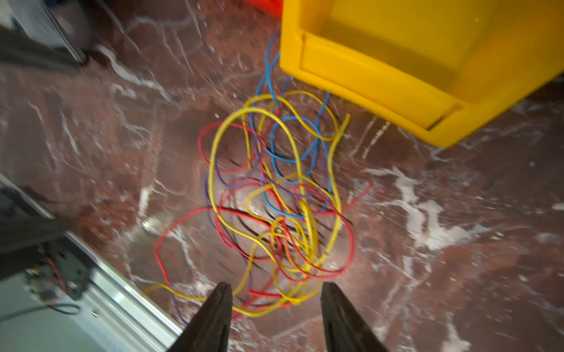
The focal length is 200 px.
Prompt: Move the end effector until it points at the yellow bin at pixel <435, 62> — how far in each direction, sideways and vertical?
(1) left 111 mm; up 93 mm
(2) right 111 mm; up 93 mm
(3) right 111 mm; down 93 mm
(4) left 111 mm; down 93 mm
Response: 2

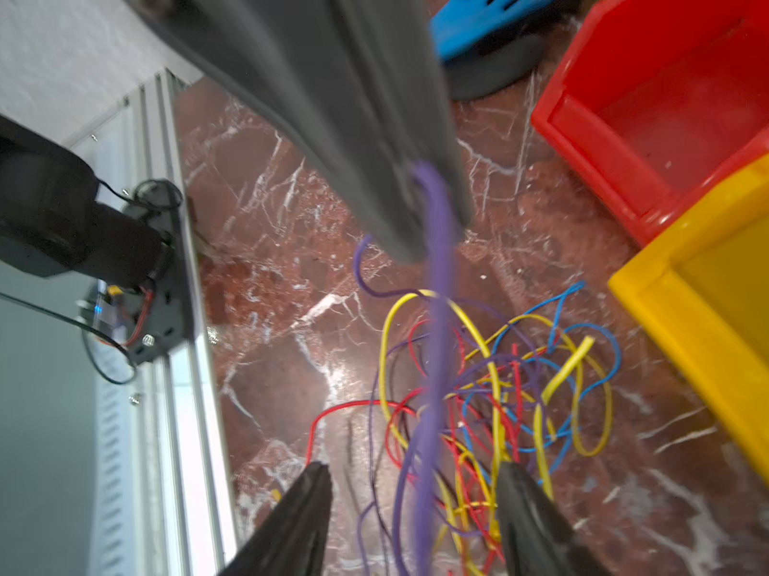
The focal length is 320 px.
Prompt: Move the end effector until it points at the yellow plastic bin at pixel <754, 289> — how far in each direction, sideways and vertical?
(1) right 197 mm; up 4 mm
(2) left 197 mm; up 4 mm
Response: 1

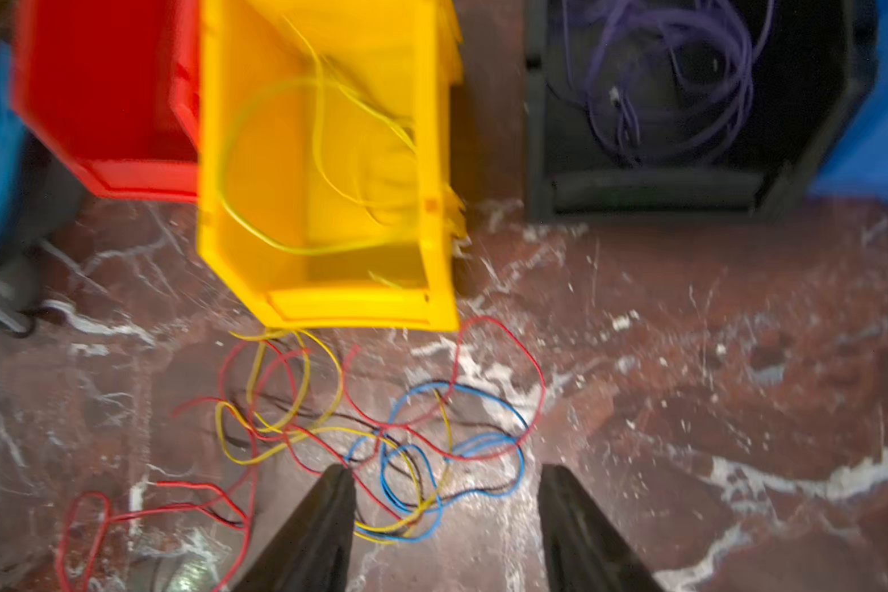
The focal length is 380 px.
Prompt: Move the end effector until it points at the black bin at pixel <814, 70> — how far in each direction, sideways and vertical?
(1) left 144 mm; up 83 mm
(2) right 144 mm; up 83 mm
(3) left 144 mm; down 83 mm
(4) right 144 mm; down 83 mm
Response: 2

